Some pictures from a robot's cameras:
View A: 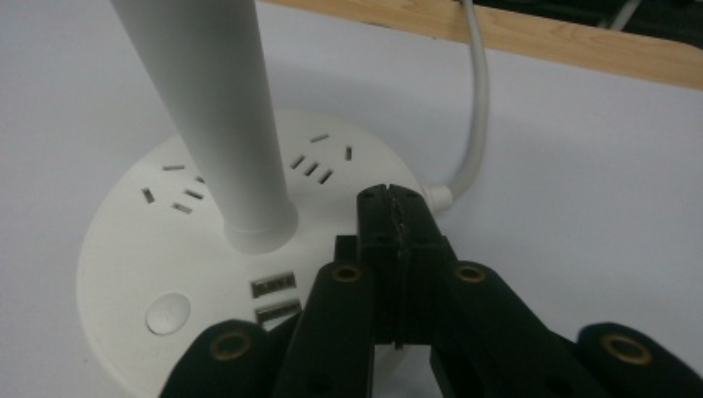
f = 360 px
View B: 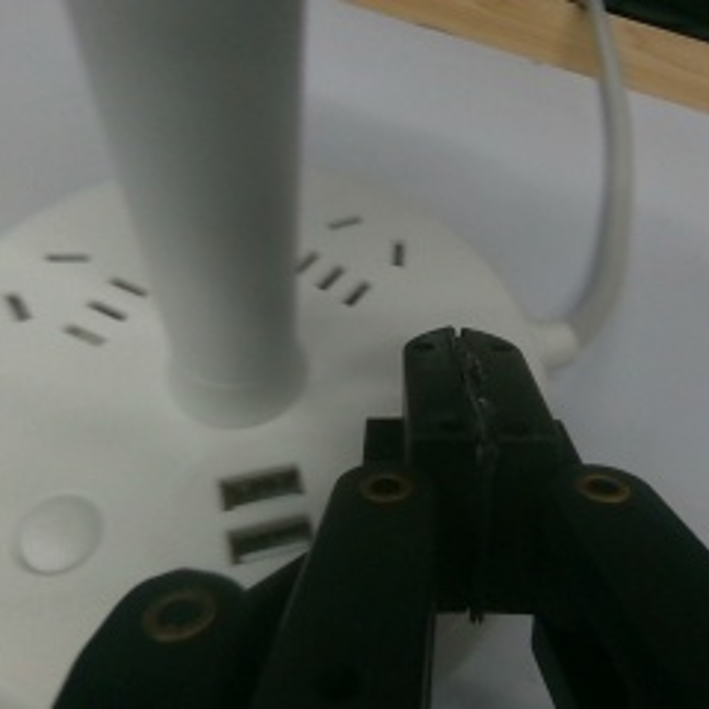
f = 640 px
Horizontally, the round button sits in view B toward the left.
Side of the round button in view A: left.
